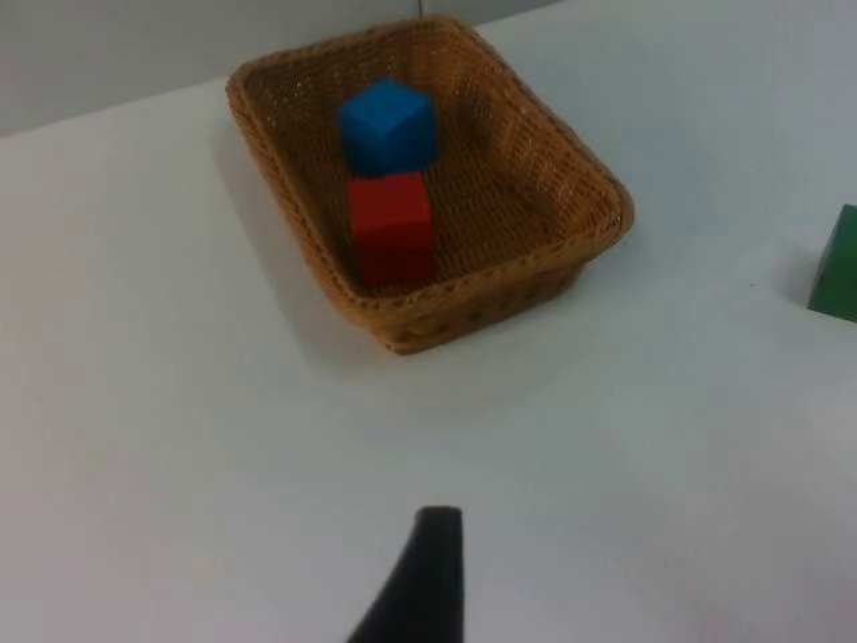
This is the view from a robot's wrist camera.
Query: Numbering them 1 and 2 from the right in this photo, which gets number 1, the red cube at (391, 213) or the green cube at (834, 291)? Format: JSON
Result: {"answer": "the green cube"}
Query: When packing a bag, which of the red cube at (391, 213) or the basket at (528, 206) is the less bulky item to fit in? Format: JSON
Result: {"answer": "the red cube"}
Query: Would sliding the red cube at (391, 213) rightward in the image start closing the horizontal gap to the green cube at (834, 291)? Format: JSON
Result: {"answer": "yes"}
